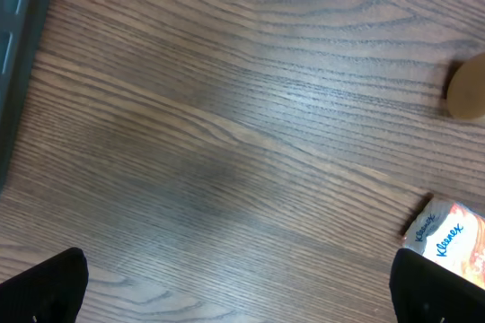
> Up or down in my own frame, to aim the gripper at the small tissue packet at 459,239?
down
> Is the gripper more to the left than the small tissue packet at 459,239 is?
yes
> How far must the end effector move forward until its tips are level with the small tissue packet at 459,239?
roughly 0.101 meters
